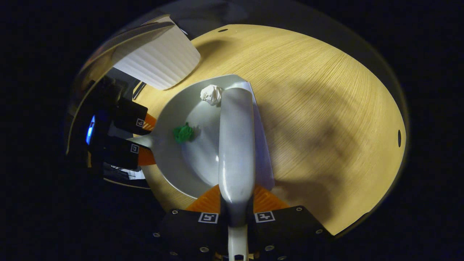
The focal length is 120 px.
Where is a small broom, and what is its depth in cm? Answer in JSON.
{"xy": [235, 145], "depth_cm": 10.2}
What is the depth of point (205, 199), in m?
0.094
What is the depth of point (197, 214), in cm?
6.5
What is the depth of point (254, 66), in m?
0.197
